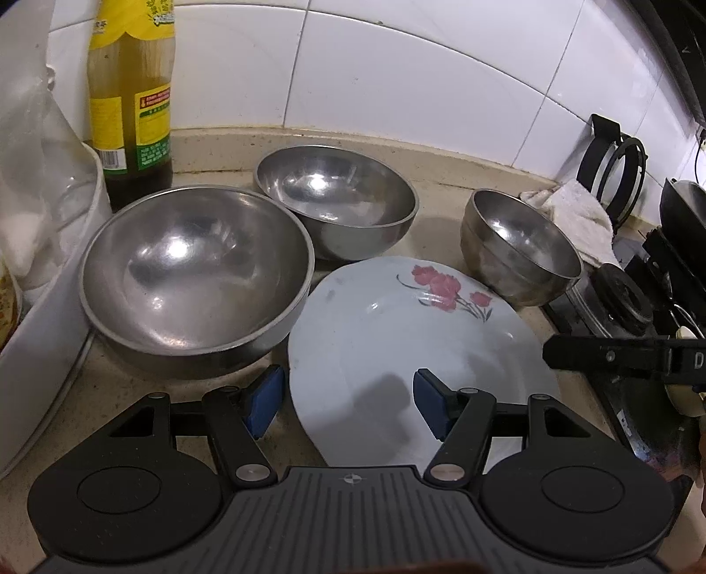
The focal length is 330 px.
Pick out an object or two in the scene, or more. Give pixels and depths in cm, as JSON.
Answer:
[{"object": "bottle", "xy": [130, 102], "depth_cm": 15.1}, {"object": "counter", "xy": [441, 172], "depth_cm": 36.9}]

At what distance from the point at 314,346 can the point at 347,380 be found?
2.4 centimetres

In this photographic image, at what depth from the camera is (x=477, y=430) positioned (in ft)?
0.26

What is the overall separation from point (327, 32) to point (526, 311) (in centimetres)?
30.4

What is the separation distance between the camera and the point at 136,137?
173 millimetres

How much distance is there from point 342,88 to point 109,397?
31.1cm

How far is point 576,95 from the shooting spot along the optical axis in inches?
12.83

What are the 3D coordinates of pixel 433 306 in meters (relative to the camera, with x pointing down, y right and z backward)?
(0.005, 0.054, -0.214)

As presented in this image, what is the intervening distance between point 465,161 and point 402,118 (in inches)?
4.05

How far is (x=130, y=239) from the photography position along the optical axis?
0.467 feet

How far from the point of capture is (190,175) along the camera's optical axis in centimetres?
26.7

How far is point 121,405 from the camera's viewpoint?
0.13m

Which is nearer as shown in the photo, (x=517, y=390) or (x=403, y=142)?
(x=517, y=390)

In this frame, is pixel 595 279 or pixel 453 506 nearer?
pixel 453 506

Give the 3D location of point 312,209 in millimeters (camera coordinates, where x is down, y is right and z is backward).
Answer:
(-63, -28, -227)

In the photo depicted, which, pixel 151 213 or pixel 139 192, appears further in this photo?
pixel 139 192

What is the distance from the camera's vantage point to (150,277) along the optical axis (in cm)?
14.7

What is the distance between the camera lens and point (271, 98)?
25.9 centimetres
